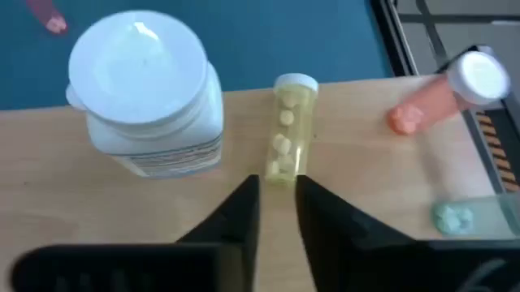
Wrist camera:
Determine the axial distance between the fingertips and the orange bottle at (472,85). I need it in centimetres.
about 3.3 centimetres

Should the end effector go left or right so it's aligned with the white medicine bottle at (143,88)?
left

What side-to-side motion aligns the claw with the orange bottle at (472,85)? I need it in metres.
0.093 metres right

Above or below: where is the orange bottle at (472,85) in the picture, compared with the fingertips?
above

